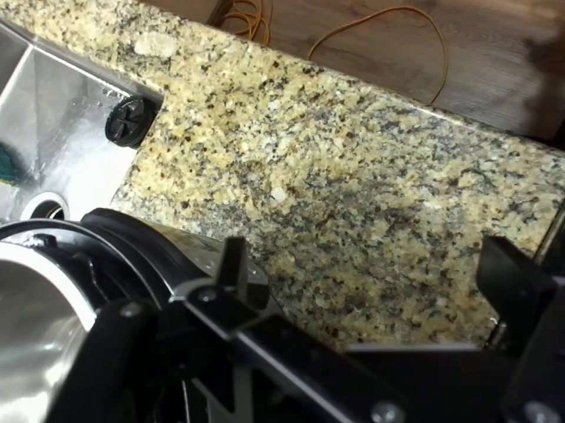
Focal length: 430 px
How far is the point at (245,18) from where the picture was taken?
Maybe 61.2 inches.
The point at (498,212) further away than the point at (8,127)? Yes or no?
No
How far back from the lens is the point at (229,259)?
5.5 inches from the camera.
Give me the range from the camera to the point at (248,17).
Roughly 60.9 inches.
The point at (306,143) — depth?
Maybe 16.2 inches.
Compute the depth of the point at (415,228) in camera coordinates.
I'd say 14.1 inches.
